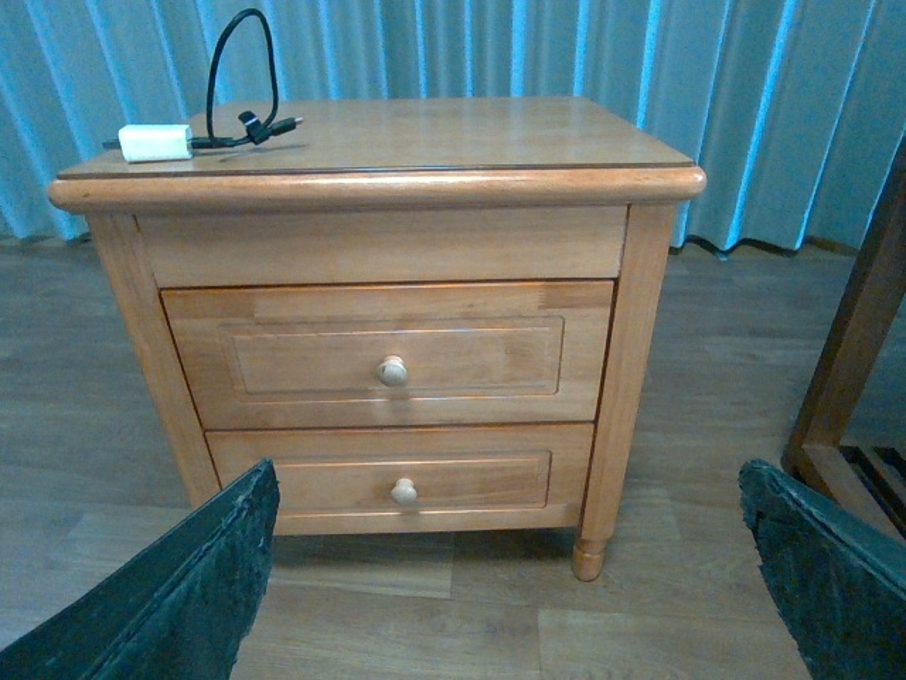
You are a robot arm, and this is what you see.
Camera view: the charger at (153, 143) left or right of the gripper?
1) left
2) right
1
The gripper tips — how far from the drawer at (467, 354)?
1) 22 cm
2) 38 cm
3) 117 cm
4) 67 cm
2
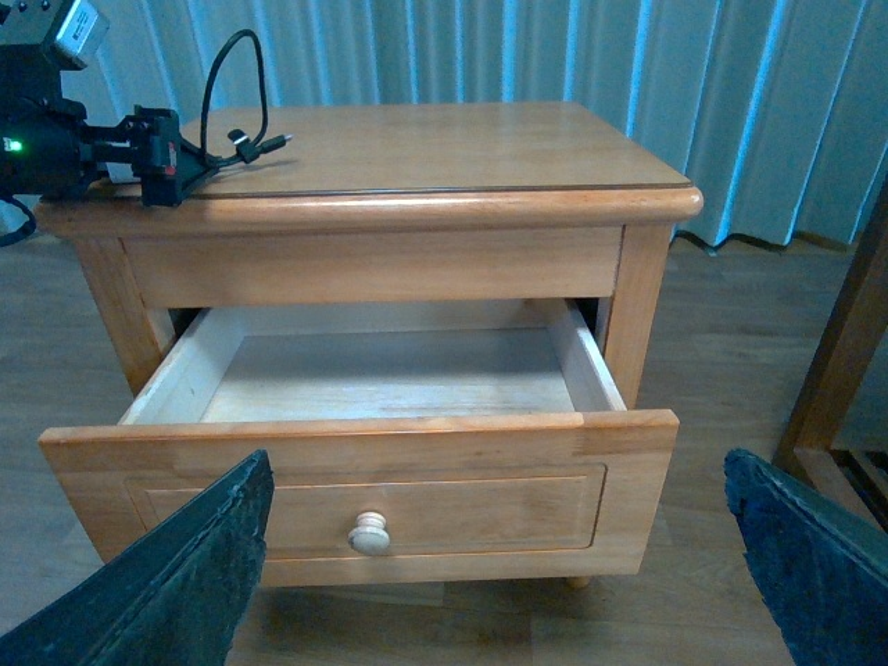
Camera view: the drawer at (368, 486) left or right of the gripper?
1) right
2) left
2
